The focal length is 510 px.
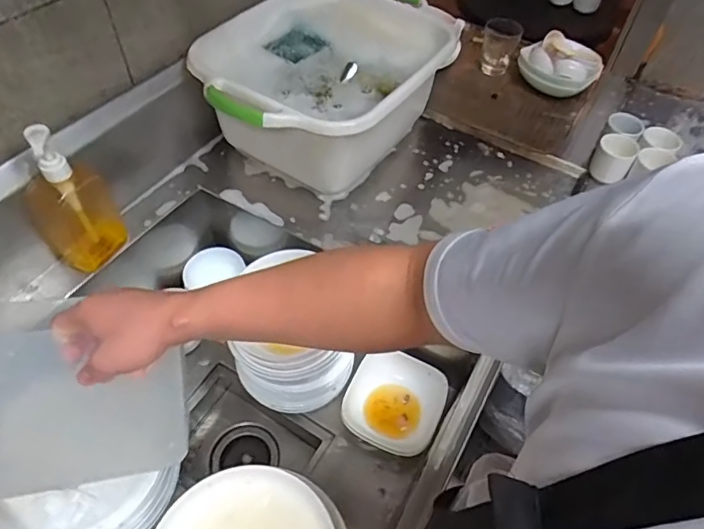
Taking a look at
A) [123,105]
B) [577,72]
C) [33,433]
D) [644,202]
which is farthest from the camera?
[577,72]

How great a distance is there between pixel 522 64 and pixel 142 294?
2.933 feet

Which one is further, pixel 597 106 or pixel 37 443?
pixel 597 106

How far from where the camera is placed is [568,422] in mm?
231

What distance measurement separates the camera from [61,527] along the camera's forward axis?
0.635 metres

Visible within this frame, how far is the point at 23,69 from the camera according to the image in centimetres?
63.8

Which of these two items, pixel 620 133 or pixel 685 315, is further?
pixel 620 133

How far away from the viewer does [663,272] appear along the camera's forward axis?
8.20 inches

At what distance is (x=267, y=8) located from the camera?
3.052 feet

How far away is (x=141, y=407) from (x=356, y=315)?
283 mm

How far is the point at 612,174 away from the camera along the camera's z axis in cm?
88.5

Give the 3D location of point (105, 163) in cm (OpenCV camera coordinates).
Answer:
(-43.8, -18.0, 91.7)

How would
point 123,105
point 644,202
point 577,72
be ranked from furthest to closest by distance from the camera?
point 577,72 > point 123,105 > point 644,202

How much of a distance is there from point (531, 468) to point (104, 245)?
2.375ft

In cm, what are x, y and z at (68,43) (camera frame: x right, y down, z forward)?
(-37.1, -29.0, 67.5)

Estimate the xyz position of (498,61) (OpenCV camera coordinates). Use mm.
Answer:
(327, -453, 1111)

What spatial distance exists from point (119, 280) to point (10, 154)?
276 mm

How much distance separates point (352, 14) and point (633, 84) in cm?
66.5

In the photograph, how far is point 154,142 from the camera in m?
0.922

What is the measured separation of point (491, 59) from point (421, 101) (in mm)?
309

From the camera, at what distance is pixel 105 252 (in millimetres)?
787

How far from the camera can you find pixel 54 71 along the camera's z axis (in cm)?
67.4

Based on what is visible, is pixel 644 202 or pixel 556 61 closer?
pixel 644 202
